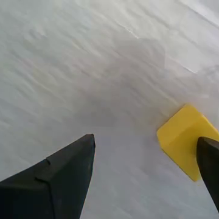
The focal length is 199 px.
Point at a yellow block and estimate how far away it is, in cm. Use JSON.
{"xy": [188, 144], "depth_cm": 10.8}
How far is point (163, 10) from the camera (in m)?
0.119
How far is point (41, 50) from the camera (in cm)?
12.8
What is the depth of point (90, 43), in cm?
12.6
